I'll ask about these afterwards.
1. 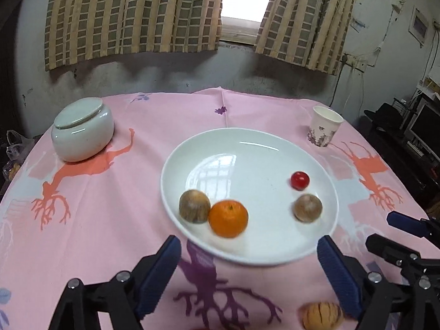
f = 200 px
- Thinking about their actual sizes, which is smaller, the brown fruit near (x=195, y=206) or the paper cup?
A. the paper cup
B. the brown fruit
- B. the brown fruit
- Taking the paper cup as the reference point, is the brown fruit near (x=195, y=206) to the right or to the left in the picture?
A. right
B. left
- B. left
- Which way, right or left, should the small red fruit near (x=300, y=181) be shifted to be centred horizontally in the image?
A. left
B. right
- A. left
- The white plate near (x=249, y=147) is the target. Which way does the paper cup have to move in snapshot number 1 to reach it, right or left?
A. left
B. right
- A. left
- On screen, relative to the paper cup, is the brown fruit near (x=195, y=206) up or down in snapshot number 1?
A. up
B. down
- B. down
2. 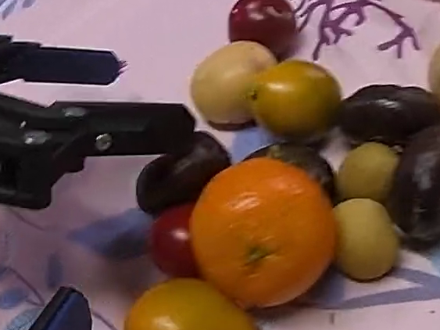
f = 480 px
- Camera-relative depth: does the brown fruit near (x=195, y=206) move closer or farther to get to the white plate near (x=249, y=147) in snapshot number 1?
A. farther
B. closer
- A. farther
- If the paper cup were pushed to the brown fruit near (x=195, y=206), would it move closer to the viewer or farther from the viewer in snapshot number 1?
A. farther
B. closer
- B. closer
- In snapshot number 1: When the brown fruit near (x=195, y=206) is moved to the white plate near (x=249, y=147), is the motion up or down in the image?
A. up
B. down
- A. up
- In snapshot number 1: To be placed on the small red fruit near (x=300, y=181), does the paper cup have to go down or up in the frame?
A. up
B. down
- B. down
